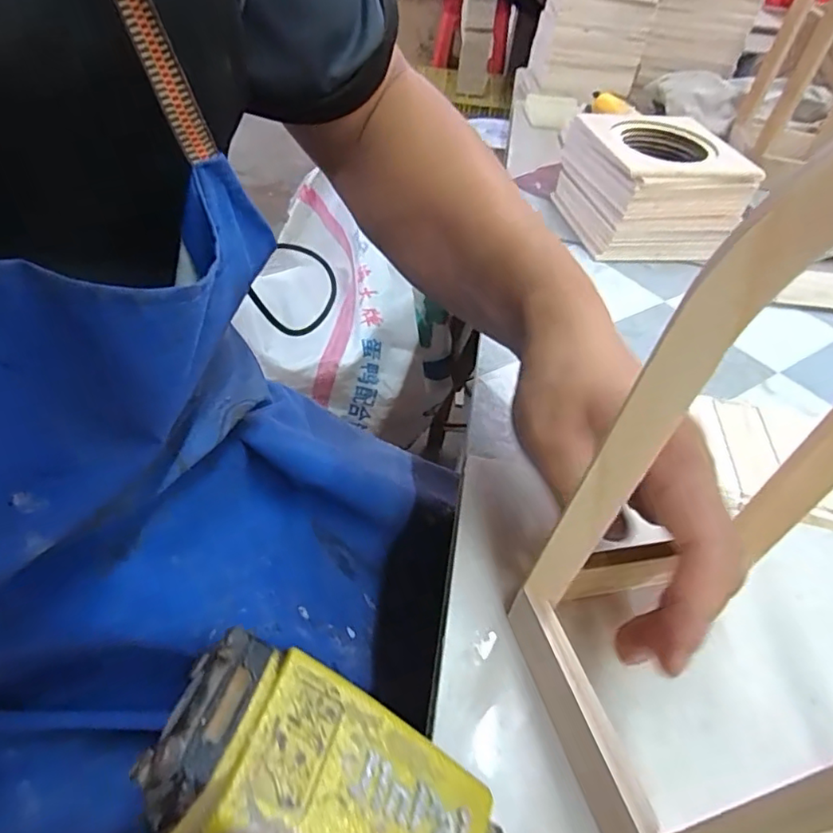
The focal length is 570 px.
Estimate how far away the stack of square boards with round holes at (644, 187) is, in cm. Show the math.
Endpoints: (555, 184), (760, 184)
Real size ≈ 19.0 cm
Size in the image = 760 − 555 = 205 px
Distance = focal length × real size / size in the image = 570 × 19.0 / 205 = 52.8 cm
